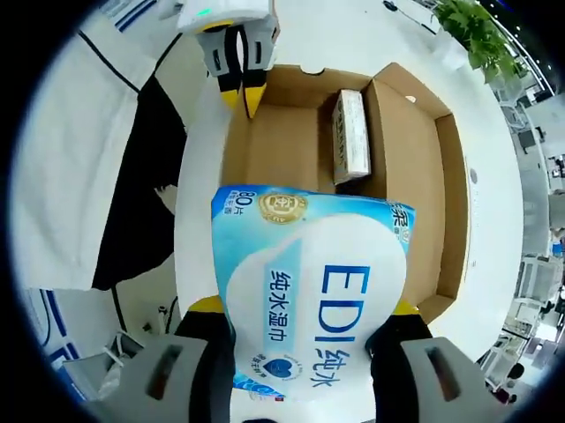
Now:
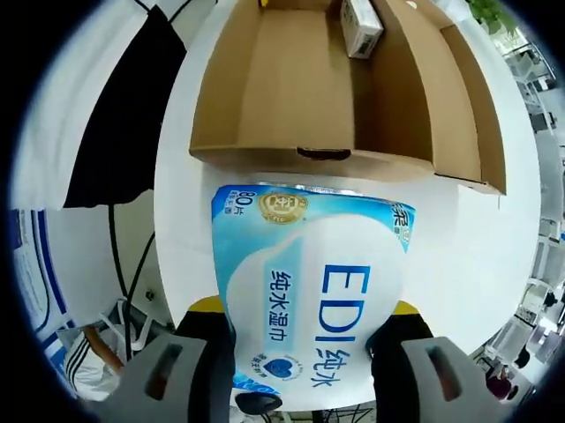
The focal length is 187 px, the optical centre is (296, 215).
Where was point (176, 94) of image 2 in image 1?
[181, 214]
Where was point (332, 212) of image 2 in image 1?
moved
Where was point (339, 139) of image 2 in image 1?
hidden
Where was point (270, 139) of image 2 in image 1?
hidden
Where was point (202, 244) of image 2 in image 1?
hidden
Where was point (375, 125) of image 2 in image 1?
hidden
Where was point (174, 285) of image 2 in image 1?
hidden
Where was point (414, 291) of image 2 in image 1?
hidden
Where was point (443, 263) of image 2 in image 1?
hidden
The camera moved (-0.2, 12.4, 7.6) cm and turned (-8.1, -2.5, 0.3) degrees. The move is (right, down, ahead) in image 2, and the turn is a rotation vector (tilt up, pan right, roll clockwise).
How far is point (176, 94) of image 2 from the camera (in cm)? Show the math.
Same point in image 1: (181, 214)
Lens distortion: too large to triangulate
Depth ≈ 16.6 cm
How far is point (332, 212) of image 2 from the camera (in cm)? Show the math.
Same point in image 1: it moved, so can't triangulate
Depth ≈ 6.7 cm
